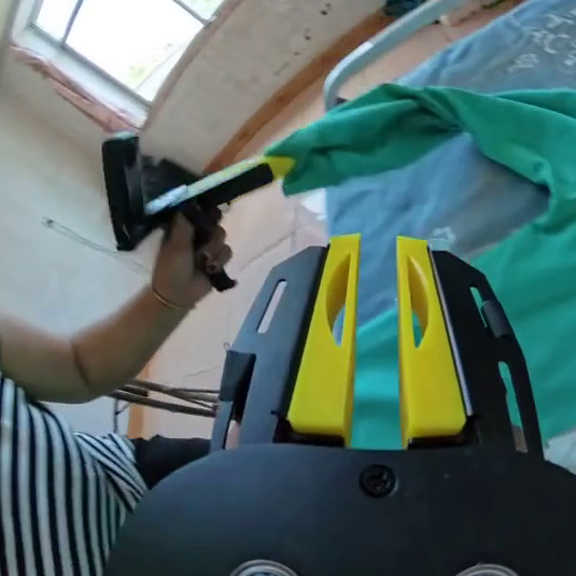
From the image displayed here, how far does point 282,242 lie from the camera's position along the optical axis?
6.310ft

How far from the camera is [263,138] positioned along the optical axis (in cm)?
295.1

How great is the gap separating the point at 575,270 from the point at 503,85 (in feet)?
1.105

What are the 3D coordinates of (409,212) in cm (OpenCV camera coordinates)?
(17.0, -10.6, 39.0)

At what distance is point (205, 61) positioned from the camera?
250.4cm

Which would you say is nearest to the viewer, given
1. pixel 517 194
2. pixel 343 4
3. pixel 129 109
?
pixel 517 194

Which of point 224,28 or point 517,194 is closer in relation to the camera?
point 517,194

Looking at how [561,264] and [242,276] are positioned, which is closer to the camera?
[561,264]

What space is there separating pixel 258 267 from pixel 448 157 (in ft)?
5.720

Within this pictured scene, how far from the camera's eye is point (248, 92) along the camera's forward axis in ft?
9.216

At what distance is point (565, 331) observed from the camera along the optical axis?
0.195m

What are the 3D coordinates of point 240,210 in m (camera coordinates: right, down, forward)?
(-0.437, -0.667, 2.631)

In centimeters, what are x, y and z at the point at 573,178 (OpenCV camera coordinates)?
(29.8, -11.2, 20.4)

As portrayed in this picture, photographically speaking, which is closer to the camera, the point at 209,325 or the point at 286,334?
the point at 286,334

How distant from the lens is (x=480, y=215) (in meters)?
0.299

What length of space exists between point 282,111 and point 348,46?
960 mm

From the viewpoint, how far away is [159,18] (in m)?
2.289

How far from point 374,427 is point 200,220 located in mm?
298

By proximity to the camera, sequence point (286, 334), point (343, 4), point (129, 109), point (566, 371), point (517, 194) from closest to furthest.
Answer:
point (286, 334) < point (566, 371) < point (517, 194) < point (343, 4) < point (129, 109)

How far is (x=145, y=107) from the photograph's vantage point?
123.11 inches

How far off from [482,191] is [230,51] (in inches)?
123.57

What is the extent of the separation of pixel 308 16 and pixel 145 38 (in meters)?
1.828

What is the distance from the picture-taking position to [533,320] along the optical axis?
22.1 cm
